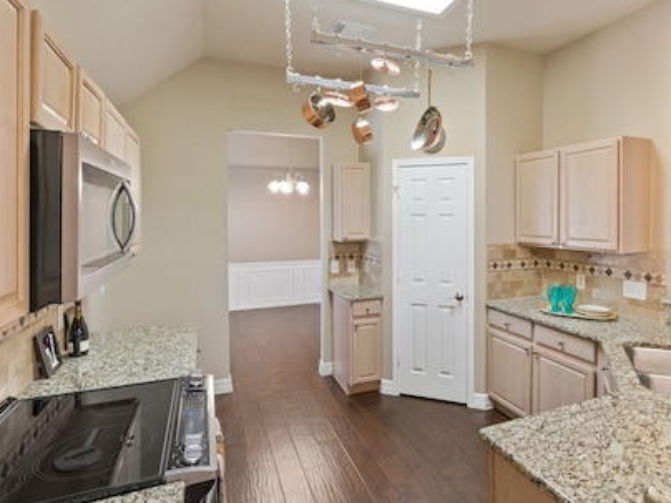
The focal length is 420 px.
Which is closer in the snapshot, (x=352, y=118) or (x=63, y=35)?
(x=63, y=35)

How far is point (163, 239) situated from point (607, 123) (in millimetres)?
3719

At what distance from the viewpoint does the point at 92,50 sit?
2.25 meters

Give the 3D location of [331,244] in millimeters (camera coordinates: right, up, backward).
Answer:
(-1, 87, -4273)

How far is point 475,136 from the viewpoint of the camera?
323 centimetres

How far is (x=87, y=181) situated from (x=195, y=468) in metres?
0.87

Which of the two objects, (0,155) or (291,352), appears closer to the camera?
(0,155)

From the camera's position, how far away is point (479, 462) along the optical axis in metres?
2.70

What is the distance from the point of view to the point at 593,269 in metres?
3.01

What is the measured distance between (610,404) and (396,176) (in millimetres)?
2496

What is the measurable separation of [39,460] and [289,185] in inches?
243

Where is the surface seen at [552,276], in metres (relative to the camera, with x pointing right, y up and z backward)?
(1.87, -0.21, -3.37)

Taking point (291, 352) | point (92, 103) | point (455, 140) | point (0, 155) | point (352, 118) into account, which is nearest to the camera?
point (0, 155)

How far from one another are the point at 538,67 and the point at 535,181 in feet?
3.61

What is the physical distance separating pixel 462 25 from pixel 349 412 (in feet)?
10.3

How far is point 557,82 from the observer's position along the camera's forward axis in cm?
321

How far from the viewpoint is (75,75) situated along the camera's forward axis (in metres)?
1.50

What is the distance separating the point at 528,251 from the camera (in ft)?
11.1

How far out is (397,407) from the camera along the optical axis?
3.55 metres

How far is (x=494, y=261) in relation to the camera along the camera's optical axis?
3.29m

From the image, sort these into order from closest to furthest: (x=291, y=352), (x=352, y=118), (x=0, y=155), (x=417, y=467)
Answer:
(x=0, y=155)
(x=417, y=467)
(x=352, y=118)
(x=291, y=352)

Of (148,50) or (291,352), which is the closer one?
(148,50)

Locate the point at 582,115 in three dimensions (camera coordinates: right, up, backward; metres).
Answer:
(1.98, 1.09, -3.00)
